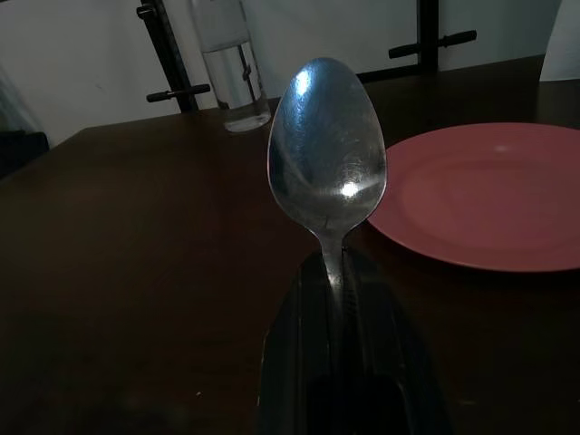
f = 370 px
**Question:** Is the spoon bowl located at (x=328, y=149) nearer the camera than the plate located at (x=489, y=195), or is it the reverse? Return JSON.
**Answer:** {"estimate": "spoon bowl"}

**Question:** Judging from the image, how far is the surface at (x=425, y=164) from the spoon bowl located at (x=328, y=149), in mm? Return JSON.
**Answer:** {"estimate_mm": 235}

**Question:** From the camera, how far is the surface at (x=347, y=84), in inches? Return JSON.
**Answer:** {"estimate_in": 5.0}

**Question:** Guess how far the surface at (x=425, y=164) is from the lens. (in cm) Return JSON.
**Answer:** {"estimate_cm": 32.8}

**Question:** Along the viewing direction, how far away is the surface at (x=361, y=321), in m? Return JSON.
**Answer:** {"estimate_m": 0.075}

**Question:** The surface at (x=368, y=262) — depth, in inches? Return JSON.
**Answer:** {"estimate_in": 3.7}

